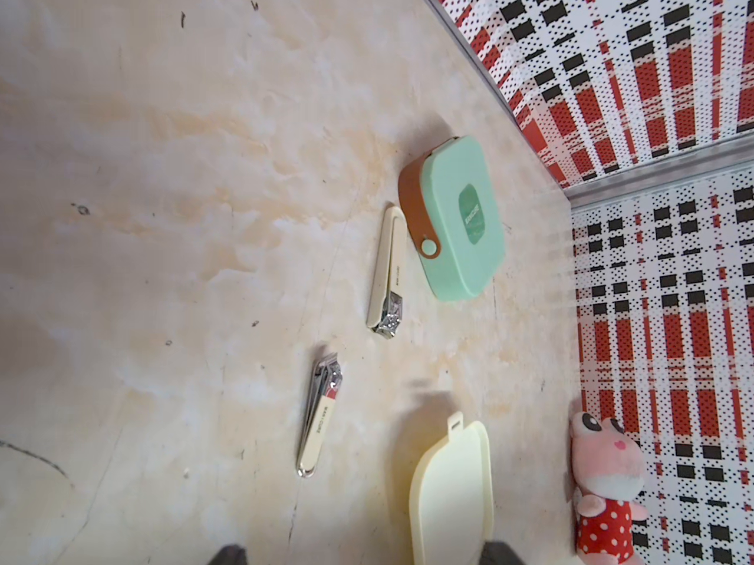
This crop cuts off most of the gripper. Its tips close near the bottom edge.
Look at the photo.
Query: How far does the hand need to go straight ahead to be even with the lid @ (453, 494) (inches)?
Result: Around 6.3 in
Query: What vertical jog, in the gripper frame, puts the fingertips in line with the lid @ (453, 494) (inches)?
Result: Down 5.9 in
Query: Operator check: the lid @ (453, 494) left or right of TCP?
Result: Right
